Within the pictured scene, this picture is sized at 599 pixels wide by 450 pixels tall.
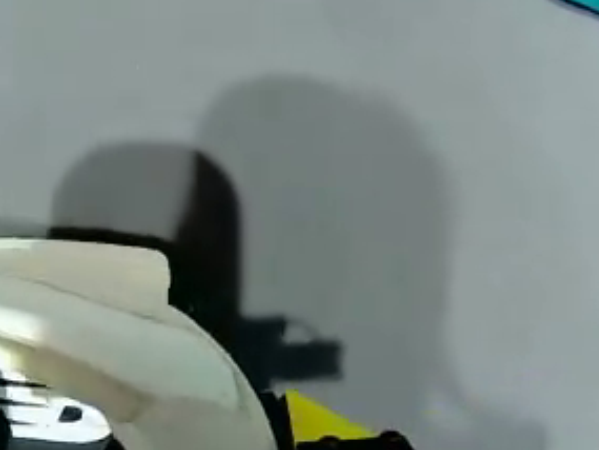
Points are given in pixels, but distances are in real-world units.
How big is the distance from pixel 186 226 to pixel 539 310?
17.0cm

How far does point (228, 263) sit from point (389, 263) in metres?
0.06

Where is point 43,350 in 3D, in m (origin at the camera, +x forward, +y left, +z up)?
(0.068, 0.045, -0.022)

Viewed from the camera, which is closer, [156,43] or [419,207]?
[156,43]

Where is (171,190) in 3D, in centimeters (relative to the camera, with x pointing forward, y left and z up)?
(15.9, 4.7, 1.3)

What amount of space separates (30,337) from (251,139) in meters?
0.12

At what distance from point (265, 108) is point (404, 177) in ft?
0.20

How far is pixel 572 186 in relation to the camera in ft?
0.65

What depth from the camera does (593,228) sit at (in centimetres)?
20.4

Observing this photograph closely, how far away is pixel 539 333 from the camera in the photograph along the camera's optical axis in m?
0.20

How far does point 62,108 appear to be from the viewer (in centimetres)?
15.0

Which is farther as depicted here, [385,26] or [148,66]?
[385,26]

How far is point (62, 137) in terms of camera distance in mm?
150

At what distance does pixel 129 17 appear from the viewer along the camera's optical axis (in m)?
0.15

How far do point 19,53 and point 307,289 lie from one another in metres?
0.15

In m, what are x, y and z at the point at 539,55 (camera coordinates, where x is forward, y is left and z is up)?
(0.195, -0.125, 0.087)

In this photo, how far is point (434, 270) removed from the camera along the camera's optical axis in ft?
0.60

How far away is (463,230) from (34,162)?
0.18 meters

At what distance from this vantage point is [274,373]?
0.551 ft

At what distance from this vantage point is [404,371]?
18.0cm
